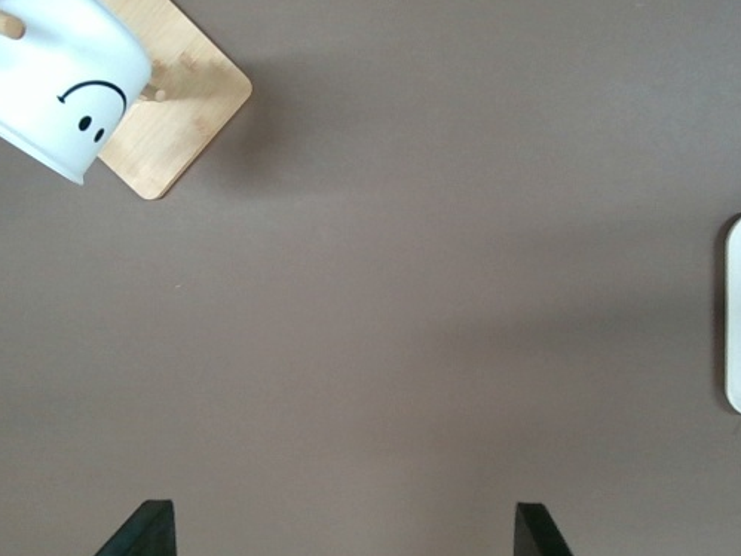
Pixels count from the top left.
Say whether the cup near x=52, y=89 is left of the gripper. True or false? true
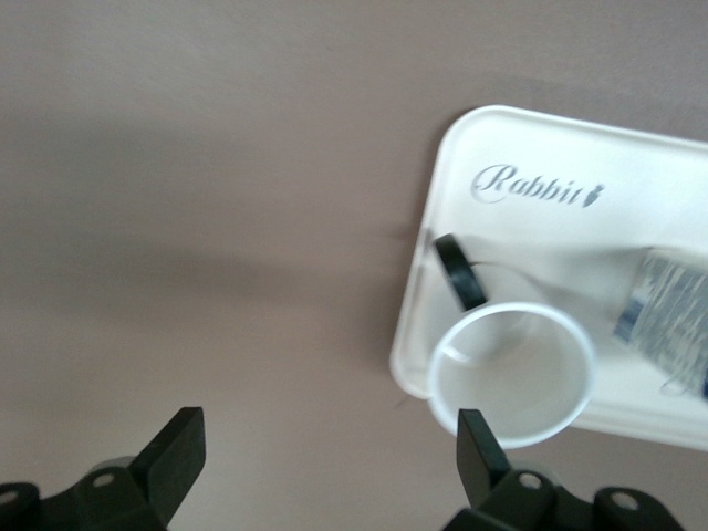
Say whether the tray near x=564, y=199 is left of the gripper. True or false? false
